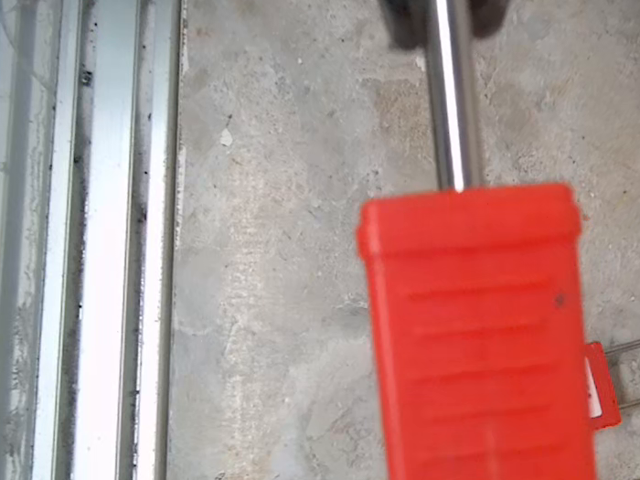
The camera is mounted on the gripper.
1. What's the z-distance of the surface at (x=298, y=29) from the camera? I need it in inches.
It's roughly 14.5 in from the lens.
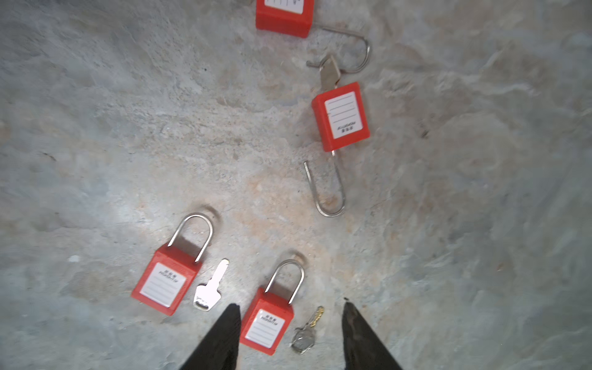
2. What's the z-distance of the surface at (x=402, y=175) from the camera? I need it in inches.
It's roughly 8.4 in from the lens.
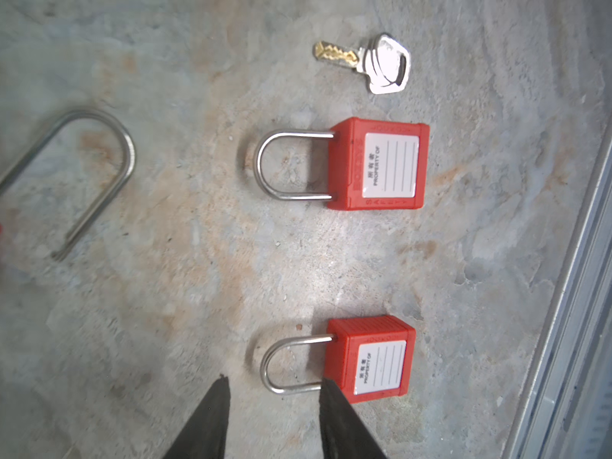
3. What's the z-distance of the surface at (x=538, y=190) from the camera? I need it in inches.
It's roughly 8.1 in from the lens.
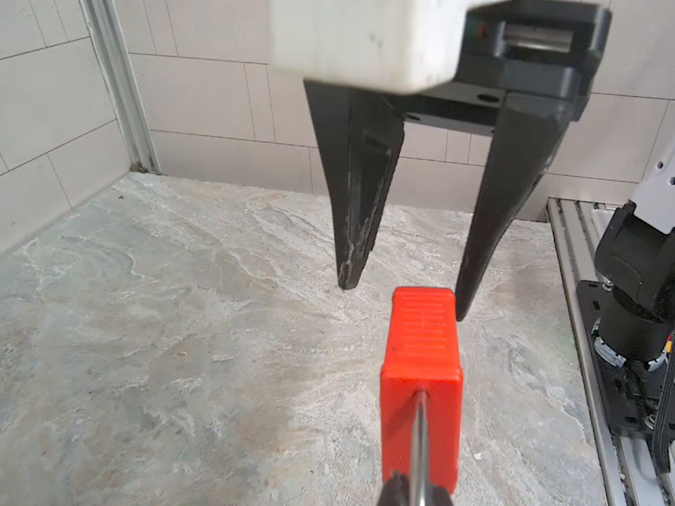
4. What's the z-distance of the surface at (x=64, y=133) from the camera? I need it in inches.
It's roughly 28.8 in from the lens.
